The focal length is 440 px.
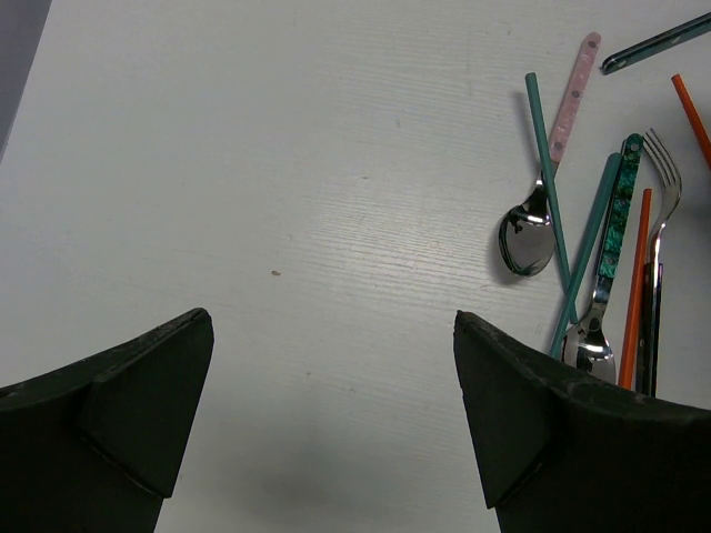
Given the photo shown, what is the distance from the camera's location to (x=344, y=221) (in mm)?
338

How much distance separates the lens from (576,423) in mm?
69

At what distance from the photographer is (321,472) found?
1.024 feet

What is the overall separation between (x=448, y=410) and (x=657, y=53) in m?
0.324

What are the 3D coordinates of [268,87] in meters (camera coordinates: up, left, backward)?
(0.151, 0.065, -0.358)

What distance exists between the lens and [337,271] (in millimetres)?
332

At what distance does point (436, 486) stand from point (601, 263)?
198 mm

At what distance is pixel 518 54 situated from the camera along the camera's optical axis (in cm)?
34.8

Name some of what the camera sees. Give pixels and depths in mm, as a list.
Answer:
- pink-handled metal spoon (569, 106): 333 mm
- dark teal-handled knife (656, 44): 336 mm

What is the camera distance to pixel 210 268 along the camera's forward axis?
339 millimetres

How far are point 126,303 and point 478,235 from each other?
27.7cm

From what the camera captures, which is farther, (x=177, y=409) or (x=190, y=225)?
(x=190, y=225)

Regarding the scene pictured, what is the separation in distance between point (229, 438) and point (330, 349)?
0.099 m

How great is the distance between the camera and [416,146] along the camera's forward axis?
34.3 centimetres

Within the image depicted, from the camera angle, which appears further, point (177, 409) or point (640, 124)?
point (640, 124)

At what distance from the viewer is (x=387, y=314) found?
325mm

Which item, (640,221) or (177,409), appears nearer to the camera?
(177,409)

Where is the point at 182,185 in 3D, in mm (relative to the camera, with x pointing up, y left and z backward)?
(68, 132, -350)
